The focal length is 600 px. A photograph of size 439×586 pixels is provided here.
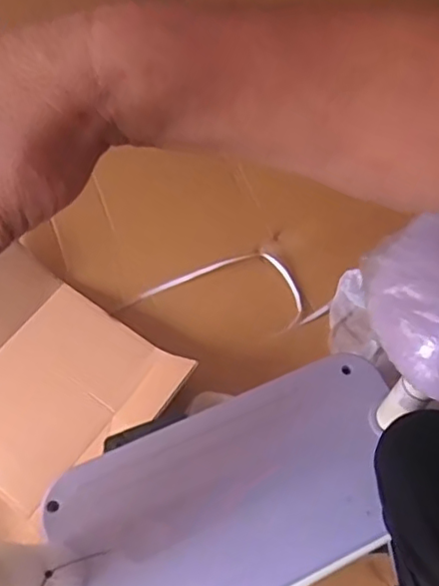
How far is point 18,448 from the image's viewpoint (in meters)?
1.22

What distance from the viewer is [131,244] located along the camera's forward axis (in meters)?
1.49

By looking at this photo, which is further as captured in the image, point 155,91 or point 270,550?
point 270,550

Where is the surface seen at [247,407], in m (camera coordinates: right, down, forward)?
(0.041, 0.162, 0.848)

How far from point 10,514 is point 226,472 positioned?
58.7 centimetres

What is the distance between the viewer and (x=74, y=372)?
1272mm

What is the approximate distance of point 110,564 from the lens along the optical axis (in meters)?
0.77

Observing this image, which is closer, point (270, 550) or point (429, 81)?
point (429, 81)

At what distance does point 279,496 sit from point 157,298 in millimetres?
726

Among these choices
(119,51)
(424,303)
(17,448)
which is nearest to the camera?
(119,51)

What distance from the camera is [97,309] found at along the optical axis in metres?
1.34

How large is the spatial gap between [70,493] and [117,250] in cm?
77.8

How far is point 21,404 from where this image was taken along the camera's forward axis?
1.25 m

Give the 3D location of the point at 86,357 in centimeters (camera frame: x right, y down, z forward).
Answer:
(-27.7, 13.6, 128.7)

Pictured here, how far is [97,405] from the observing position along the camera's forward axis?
1250mm

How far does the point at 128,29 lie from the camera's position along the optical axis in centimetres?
21.9

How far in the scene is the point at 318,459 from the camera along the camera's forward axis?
808mm

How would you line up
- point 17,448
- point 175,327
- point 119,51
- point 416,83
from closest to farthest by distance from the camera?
point 119,51 → point 416,83 → point 17,448 → point 175,327

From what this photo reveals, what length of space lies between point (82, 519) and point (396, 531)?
39.2 centimetres

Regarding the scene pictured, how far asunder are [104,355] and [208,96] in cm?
109.9

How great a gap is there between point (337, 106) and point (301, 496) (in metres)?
0.65

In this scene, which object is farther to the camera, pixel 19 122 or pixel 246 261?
pixel 246 261

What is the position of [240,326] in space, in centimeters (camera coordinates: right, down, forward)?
(5.3, 8.1, 143.7)
